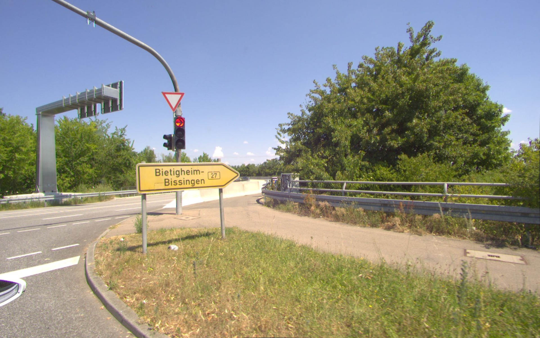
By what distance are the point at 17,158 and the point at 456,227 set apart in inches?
1208

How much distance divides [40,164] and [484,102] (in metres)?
30.5

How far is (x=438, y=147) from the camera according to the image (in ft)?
29.7

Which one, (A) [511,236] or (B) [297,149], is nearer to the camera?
(A) [511,236]

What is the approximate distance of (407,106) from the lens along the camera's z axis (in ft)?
30.2

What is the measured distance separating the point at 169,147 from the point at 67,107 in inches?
681

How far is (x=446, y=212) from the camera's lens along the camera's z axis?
614 cm

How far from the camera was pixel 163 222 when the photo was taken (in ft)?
27.5

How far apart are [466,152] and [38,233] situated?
1314cm

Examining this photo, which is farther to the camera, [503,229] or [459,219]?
[459,219]

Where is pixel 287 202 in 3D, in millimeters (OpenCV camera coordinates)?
(671, 1073, 11082)

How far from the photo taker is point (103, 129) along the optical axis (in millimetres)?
32819

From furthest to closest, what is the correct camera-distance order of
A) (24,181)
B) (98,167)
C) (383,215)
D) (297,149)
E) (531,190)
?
1. (98,167)
2. (24,181)
3. (297,149)
4. (383,215)
5. (531,190)

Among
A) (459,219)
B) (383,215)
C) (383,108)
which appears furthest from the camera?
(383,108)

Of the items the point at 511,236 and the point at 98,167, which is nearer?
the point at 511,236

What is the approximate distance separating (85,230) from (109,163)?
2785cm

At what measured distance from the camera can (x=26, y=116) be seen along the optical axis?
2465 centimetres

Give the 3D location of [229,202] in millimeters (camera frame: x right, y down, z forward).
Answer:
(-2160, 1442, 14533)

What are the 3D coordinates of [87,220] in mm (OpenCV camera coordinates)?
(-6452, 1575, 9741)

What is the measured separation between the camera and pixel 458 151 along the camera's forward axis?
29.4 feet

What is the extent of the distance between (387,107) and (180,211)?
8574 millimetres

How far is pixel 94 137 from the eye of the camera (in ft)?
123

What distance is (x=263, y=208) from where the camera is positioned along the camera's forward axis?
10837 mm
